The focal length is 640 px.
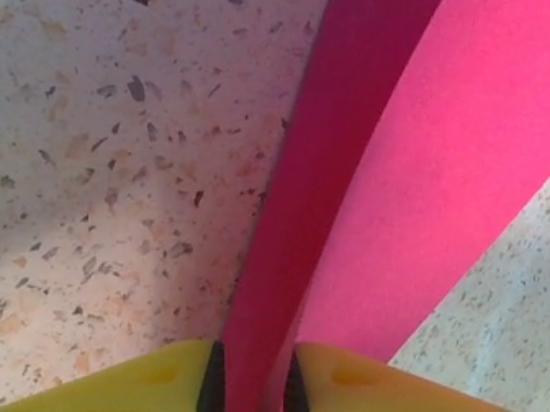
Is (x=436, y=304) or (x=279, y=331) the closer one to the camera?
(x=279, y=331)

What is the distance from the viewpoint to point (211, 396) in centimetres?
8.0

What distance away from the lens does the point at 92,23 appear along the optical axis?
104mm

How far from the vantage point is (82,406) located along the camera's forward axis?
0.071m

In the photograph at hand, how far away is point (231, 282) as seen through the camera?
5.98 inches

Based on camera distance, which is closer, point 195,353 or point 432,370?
point 195,353

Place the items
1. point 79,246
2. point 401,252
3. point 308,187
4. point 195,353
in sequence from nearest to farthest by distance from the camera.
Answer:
point 195,353, point 79,246, point 308,187, point 401,252

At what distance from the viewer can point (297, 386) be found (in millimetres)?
80

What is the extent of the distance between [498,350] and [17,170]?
0.218 m

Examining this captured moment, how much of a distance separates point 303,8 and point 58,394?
0.091 meters

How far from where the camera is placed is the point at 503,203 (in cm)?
21.8

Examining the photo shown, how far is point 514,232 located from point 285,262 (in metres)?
0.116

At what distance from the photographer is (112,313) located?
133 mm

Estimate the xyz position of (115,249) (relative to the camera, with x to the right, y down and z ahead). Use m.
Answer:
(-0.032, 0.008, 0.127)

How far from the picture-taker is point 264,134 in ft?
0.457

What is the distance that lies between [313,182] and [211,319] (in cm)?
4.0

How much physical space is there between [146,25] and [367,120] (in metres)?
0.067

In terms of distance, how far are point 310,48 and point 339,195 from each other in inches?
1.58

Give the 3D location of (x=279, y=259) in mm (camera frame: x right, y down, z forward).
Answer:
(1, 12, 156)

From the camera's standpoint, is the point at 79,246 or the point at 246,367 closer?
the point at 79,246

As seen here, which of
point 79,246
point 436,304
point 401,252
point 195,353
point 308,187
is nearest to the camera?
point 195,353

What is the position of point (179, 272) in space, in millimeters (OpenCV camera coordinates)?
(-21, 14, 140)

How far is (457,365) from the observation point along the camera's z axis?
0.248 m
